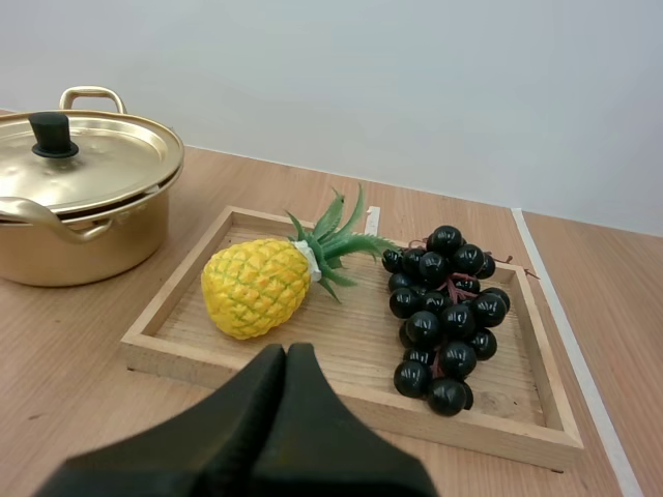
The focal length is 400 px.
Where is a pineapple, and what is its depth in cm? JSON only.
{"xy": [256, 282], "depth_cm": 22.8}
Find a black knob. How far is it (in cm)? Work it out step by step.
Location: (54, 144)
Edges: (51, 112), (56, 157)
Span in pixels = √((56 − 51)² + (157 − 112)²) = 45 px
True span ≈ 3.0 cm
Distance = focal length × true span / span in pixels = 400 × 3.0 / 45 = 26.7 cm
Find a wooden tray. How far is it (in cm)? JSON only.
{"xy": [519, 419], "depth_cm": 24.0}
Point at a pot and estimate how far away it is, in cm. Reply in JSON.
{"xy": [84, 191], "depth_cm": 25.9}
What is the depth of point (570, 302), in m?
0.347
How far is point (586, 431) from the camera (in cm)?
24.7
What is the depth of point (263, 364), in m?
0.096
